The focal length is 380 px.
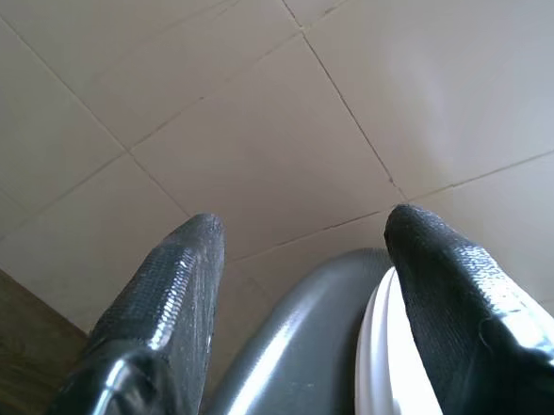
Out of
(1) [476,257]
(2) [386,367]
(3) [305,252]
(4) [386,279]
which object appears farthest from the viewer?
(3) [305,252]

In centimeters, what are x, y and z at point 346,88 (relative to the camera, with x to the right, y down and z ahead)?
(5.9, -10.2, 32.5)

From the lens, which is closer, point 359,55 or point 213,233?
point 213,233

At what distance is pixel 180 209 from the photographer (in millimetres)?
473

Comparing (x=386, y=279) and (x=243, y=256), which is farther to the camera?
(x=243, y=256)

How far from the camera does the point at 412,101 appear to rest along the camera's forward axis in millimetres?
320

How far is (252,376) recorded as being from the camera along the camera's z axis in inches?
6.19

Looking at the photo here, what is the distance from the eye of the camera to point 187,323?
66 millimetres

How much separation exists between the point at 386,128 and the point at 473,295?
0.300m

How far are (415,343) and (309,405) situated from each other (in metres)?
0.091

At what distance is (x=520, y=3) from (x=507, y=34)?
0.80 inches

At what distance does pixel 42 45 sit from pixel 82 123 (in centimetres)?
8.5

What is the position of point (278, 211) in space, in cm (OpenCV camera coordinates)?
(0.2, 0.4, 43.6)

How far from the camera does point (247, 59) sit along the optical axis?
32.7 centimetres

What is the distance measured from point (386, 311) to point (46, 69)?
15.60 inches

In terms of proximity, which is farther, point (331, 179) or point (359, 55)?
point (331, 179)

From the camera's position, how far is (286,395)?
157 mm

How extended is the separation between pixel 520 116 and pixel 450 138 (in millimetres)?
54

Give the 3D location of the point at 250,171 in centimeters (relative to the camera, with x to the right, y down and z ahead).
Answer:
(-2.9, -3.9, 40.9)

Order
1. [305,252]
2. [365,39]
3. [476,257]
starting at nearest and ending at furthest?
1. [476,257]
2. [365,39]
3. [305,252]

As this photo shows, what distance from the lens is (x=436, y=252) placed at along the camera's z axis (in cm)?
7.4

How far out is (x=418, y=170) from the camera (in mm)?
363

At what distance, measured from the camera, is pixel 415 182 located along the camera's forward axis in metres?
0.372
